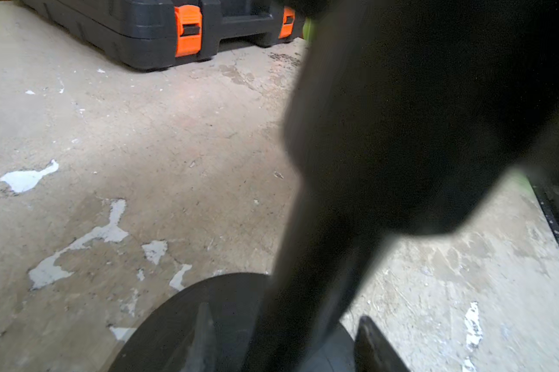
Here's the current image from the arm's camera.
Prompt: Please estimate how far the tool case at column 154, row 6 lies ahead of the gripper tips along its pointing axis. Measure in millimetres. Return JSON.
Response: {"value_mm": 268}

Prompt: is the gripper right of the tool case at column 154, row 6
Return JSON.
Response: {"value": true}

